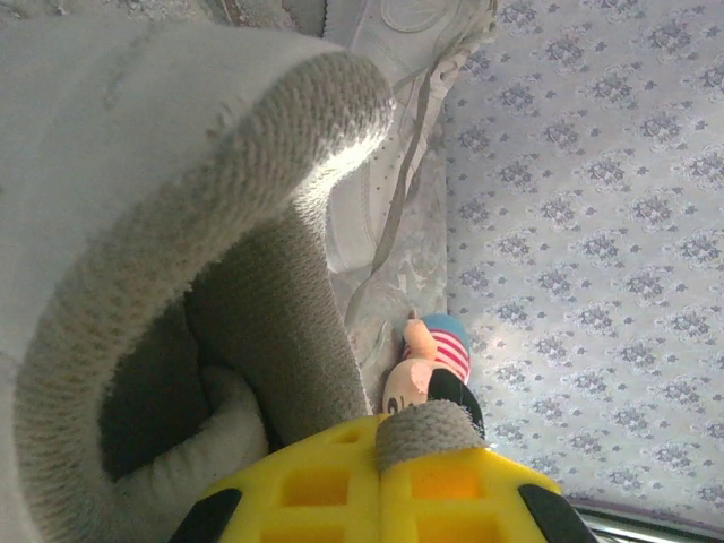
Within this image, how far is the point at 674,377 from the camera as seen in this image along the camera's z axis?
0.692m

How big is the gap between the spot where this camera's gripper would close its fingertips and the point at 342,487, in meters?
0.024

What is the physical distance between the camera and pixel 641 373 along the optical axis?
27.92 inches

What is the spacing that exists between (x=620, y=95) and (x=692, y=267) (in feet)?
0.894

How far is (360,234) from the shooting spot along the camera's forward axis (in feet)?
0.832

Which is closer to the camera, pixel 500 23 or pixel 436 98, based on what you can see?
pixel 436 98

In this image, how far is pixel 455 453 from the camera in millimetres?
68

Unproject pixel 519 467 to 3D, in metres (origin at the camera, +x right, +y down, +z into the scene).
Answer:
(0.023, 0.030, 0.067)

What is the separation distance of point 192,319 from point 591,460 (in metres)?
0.853

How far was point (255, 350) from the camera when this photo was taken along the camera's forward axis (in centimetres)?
10.8

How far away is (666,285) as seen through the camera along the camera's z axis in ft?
2.181

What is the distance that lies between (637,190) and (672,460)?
452 mm

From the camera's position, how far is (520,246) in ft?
2.382

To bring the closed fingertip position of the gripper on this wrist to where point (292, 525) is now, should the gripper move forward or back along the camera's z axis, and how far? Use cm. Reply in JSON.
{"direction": "back", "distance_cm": 3.4}

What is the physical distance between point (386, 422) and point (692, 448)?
863mm

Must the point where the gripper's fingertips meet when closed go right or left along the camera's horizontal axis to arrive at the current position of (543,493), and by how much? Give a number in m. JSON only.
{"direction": "right", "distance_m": 0.023}

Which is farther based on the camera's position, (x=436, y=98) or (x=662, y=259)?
(x=662, y=259)

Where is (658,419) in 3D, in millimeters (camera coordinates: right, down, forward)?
(475, 240, 716)

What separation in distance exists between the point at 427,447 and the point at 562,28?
727mm

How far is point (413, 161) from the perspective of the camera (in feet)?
0.868

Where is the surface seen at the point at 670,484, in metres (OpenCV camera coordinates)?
(0.508, 0.357, 0.737)

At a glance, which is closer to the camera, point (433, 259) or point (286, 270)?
point (286, 270)

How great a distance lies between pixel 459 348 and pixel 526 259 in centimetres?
32.7

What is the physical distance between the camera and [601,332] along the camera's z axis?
2.347 ft

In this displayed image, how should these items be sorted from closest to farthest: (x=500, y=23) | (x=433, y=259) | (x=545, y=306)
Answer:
(x=433, y=259) < (x=500, y=23) < (x=545, y=306)

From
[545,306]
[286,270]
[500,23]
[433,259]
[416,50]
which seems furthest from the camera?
[545,306]

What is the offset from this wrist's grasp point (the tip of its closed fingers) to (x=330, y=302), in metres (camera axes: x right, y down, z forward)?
(-0.010, -0.028, 0.011)
